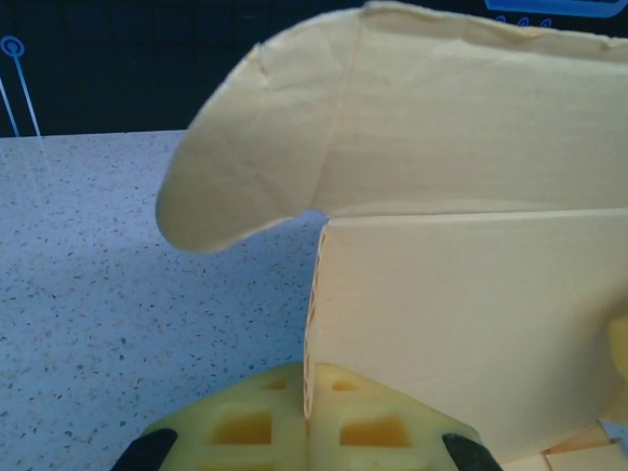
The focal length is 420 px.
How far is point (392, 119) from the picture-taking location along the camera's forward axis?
2.70 inches

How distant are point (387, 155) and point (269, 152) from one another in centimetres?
2.2

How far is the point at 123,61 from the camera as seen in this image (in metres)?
0.40

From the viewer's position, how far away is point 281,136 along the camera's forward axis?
0.203ft

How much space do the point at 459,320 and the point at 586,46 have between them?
2.59 inches

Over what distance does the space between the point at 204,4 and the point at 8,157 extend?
23.1cm

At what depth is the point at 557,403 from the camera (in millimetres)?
163

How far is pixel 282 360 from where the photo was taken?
25.9cm

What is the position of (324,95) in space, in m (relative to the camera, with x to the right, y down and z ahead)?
(0.002, -0.020, 0.061)

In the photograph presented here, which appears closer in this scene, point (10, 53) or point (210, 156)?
point (210, 156)

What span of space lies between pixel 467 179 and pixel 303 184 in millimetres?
35

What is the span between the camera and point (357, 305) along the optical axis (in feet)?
0.30

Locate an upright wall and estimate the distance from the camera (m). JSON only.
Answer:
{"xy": [477, 298], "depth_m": 0.106}

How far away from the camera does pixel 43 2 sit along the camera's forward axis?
0.35 meters

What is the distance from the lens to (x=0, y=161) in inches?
14.56

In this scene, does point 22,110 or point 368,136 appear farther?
point 22,110

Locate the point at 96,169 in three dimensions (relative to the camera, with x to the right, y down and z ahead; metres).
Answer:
(-0.201, -0.062, 0.382)

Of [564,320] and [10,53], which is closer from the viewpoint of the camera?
[564,320]
